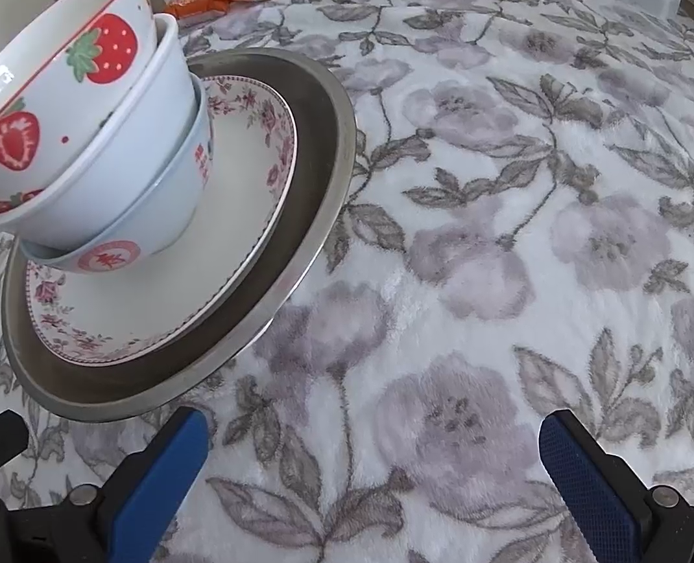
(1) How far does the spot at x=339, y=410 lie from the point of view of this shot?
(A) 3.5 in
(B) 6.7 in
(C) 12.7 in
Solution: (B)
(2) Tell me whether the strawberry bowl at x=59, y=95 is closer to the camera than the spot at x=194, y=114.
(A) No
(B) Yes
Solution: (B)
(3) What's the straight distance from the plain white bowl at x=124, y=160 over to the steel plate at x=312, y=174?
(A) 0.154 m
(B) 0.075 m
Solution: (B)
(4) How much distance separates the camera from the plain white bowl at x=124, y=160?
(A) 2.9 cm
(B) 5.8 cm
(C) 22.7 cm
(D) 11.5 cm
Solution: (D)
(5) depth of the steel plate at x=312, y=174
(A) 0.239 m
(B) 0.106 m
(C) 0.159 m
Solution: (C)
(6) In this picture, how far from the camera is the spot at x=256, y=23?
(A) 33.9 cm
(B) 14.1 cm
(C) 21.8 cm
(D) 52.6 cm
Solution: (A)
